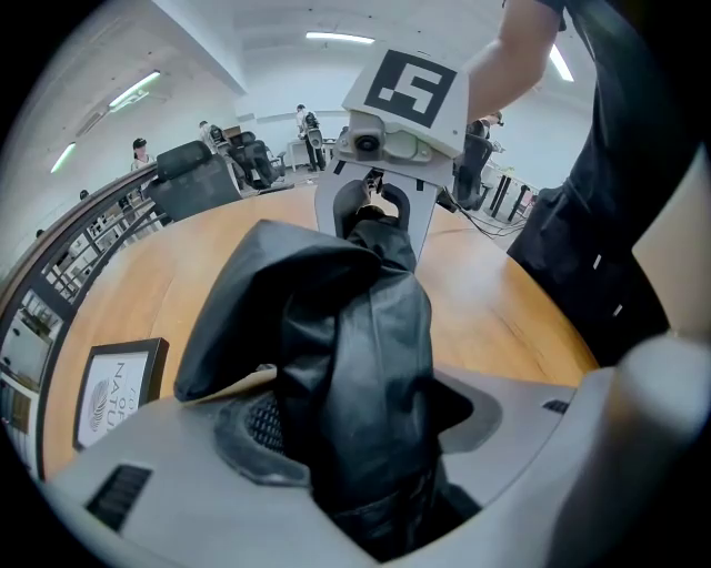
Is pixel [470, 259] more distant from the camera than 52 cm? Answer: no
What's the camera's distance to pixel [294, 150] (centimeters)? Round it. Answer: I'd estimate 323 cm.
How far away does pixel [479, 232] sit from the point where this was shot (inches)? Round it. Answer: Depth: 11 in.
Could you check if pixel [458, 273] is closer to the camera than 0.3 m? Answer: yes
